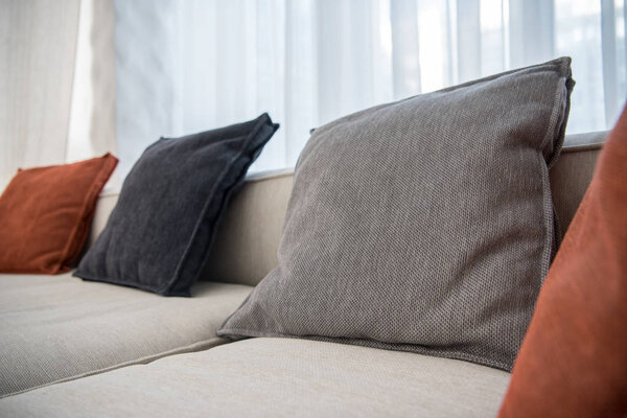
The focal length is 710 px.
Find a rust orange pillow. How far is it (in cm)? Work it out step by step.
Position in the image: (581, 308)
Endpoints: (558, 415), (625, 110)
Size in the image = √((625 - 558)² + (415 - 110)²) = 312 px
Physical size ≈ 37.0 cm
Depth = focal length × physical size / size in the image = 710 × 37.0 / 312 = 84.2 cm
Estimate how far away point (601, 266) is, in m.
0.821
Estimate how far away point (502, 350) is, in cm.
125.0
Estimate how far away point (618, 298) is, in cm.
80.5
